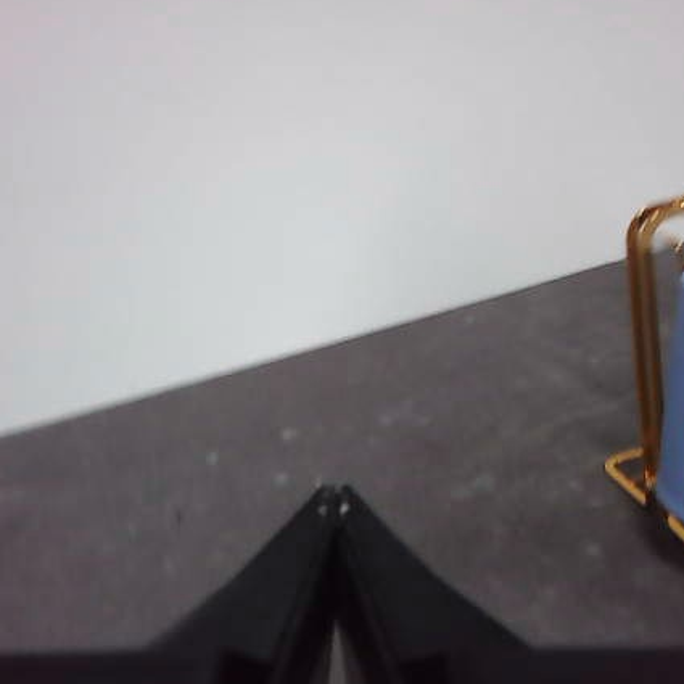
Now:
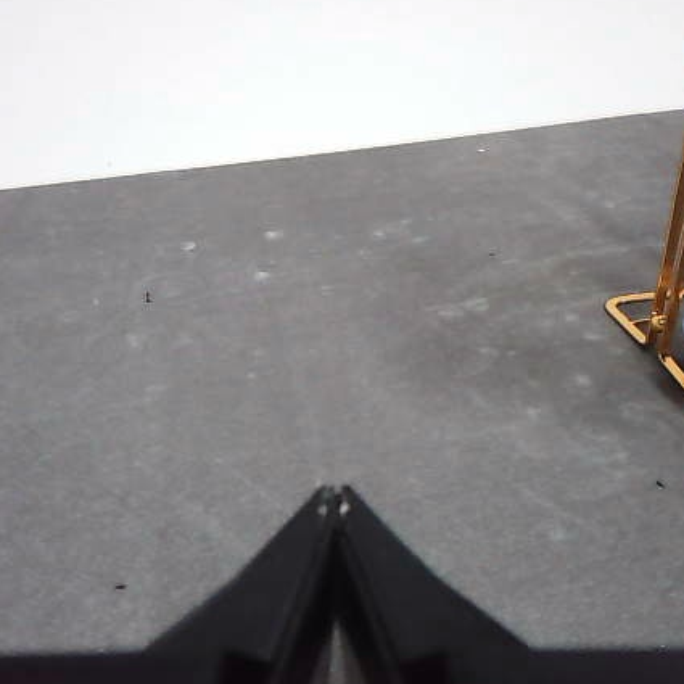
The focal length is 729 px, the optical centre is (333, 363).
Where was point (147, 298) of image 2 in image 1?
[178, 518]
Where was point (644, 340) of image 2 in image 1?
[645, 501]
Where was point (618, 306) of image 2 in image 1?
[617, 467]
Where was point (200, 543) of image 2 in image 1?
out of view
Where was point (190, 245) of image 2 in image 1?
[214, 457]
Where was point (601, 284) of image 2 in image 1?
[597, 445]
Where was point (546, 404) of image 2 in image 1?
[561, 581]
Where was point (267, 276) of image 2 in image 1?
[287, 478]
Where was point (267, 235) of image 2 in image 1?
[284, 436]
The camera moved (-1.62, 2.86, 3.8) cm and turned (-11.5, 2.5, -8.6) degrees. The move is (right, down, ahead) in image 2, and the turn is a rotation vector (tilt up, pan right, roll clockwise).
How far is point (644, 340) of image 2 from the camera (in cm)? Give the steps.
Match in image 1: (645, 501)
Lens distortion: small
Without the rotation = (645, 501) rotated by (11.5, -2.5, 8.6) degrees = (589, 393)
Parallax in x = 589 - 644 = -55 px
Pixels from centre = 589 - 333 = 256 px
Depth = (focal length * move right - pixels from centre * move ahead) / parallax = (729 * (-1.62) - 256 * 3.8) / (-55) = (-1180.98 - 972.8) / (-55) = -2153.78 / (-55) = 39.2 cm
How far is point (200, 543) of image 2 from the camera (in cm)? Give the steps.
Match in image 1: out of view, so can't triangulate
Depth by eye: about 29.3 cm
